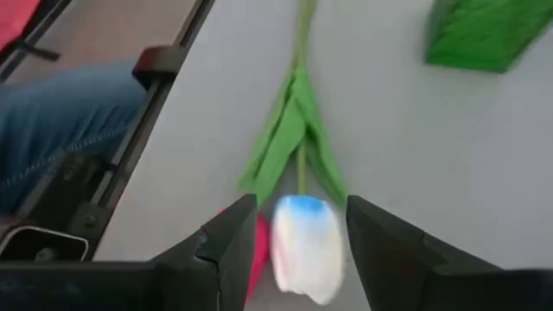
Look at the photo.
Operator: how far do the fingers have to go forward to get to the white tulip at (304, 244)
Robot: Roughly 14mm
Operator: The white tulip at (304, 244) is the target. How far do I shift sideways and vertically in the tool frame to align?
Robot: Right by 2mm, down by 29mm
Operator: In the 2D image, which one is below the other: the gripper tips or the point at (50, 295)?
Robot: The point at (50, 295)
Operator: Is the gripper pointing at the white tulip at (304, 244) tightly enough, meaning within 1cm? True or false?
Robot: False
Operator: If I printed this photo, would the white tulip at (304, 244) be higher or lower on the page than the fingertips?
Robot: Lower
